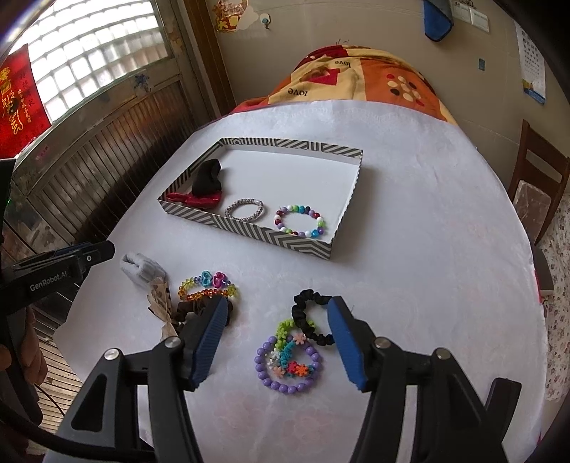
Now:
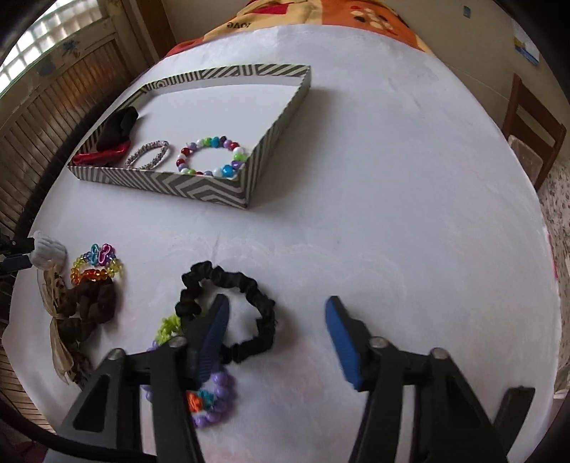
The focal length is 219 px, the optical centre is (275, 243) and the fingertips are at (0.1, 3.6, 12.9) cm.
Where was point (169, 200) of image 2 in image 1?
[271, 247]
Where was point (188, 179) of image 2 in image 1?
[297, 238]
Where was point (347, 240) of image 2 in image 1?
[387, 281]
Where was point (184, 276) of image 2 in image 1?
[295, 297]
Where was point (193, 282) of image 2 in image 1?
[301, 301]
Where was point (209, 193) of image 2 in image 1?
[308, 248]
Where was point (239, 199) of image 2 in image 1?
[327, 254]
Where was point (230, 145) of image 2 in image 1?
[313, 214]
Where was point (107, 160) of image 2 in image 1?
[207, 206]
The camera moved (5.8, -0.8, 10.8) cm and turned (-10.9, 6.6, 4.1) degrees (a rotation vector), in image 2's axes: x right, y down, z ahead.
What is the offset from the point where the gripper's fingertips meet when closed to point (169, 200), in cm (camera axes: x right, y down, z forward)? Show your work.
Match in image 1: (271, 247)
Lens distortion: too large to triangulate
Estimated depth ≈ 18.2 cm
Right of the camera ≈ -9.7 cm
Down from the camera ≈ -3.9 cm
Offset = (right, down, depth) - fingertips = (-9.7, -3.9, 18.2) - (0.1, 3.6, 12.9) = (-9.8, -7.5, 5.3) cm
Is that point where the fingertips would close? no
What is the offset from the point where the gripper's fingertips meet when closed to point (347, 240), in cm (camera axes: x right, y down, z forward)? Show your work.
Match in image 1: (387, 281)
Lens distortion: too large to triangulate
Estimated depth ≈ 14.8 cm
Right of the camera ≈ 5.1 cm
Down from the camera ≈ -0.2 cm
Offset = (right, down, depth) - fingertips = (5.1, -0.2, 14.8) - (0.1, 3.6, 12.9) = (5.0, -3.8, 1.9) cm
Is that point where the fingertips would close? no
